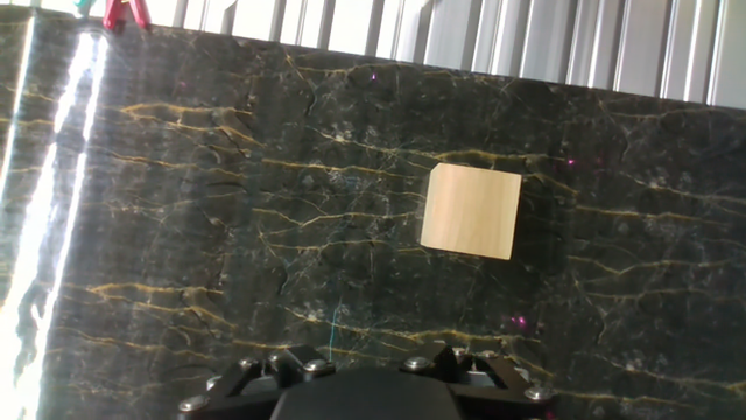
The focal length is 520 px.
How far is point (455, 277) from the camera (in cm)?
42.6
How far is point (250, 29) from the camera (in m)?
0.435
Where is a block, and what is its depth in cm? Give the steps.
Pixel: (470, 210)
Endpoints: (464, 254), (477, 168)
Apparent size = sqrt((477 - 464)^2 + (254 - 168)^2) = 87 px
Real size: about 6.1 cm
Depth = focal length * real size / apparent size = 520 * 6.1 / 87 = 36.5 cm
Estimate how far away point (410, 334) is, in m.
0.423
